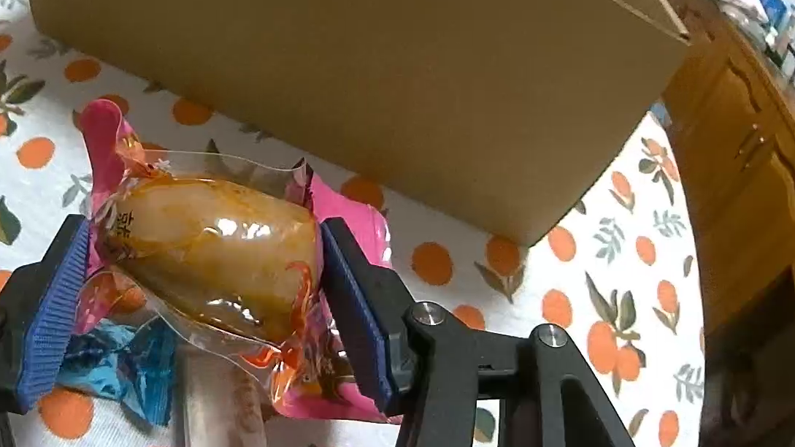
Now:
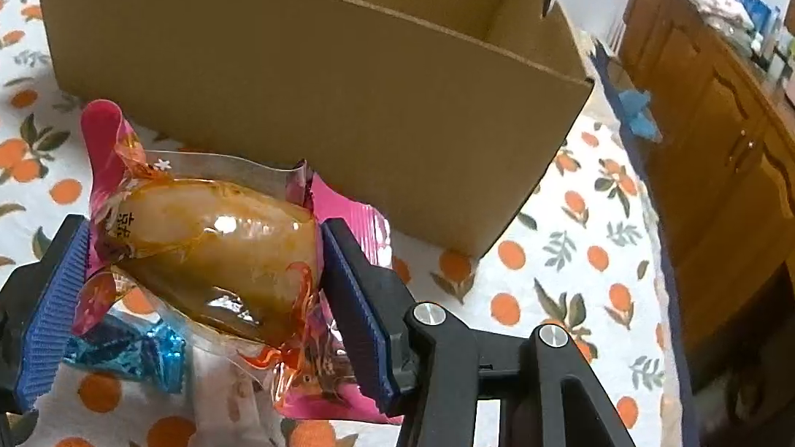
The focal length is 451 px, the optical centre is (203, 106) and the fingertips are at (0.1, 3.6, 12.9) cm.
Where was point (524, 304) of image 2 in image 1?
[576, 302]
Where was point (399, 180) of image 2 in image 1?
[447, 150]
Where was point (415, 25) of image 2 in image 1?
out of view
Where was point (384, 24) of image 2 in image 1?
out of view
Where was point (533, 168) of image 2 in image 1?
[610, 138]
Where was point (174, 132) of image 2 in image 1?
[168, 81]
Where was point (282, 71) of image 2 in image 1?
[306, 6]
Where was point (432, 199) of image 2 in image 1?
[482, 176]
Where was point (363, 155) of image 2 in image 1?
[403, 119]
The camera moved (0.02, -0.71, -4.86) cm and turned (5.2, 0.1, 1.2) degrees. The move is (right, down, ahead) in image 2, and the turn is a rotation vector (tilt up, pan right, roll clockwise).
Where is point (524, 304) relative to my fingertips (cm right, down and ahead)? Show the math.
Match in image 1: (576, 302)
Lens distortion: too large to triangulate
Depth by eye ≈ 17.7 cm
Right of the camera ≈ 17.1 cm
Down from the camera ≈ 10.5 cm
From the fingertips = (right, down, depth) - fingertips = (17.1, 10.5, 17.7) - (0.1, 3.6, 12.9) = (17.0, 6.9, 4.8) cm
Between the fingers? no
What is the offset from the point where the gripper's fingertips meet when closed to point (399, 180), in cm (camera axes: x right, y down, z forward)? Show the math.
Match in image 1: (447, 150)
Lens distortion: too large to triangulate
Depth by eye ≈ 20.1 cm
Right of the camera ≈ 9.5 cm
Down from the camera ≈ 3.6 cm
From the fingertips = (right, down, depth) - fingertips = (9.5, 3.6, 20.1) - (0.1, 3.6, 12.9) = (9.4, 0.0, 7.2) cm
Between the fingers? no
